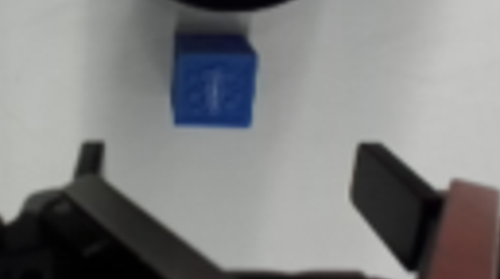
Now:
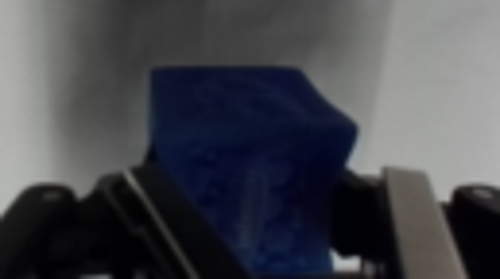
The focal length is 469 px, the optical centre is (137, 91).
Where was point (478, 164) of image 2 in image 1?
[380, 124]
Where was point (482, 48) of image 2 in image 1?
[384, 56]
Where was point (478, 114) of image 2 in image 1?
[381, 94]
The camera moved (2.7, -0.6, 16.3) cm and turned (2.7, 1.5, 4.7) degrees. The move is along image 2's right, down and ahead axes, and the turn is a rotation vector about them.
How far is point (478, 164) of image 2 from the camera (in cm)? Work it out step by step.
Match in image 1: (380, 124)
Lens distortion: small
Without the rotation = (380, 124) rotated by (-2.7, -1.5, -4.7) degrees = (368, 126)
Parallax in x = 368 - 478 = -110 px
Pixels from centre = 368 - 137 = 231 px
Depth = (focal length × move right - pixels from centre × move ahead) / parallax = (469 × 2.7 - 231 × 16.3) / (-110) = (1266.3 - 3765.3) / (-110) = -2499 / (-110) = 22.7 cm
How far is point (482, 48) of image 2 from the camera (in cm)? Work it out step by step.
Match in image 1: (384, 56)
Lens distortion: small
Without the rotation = (384, 56) rotated by (-2.7, -1.5, -4.7) degrees = (365, 59)
Parallax in x = 365 - 482 = -117 px
Pixels from centre = 365 - 137 = 228 px
Depth = (focal length × move right - pixels from centre × move ahead) / parallax = (469 × 2.7 - 228 × 16.3) / (-117) = (1266.3 - 3716.4) / (-117) = -2450.1 / (-117) = 20.9 cm
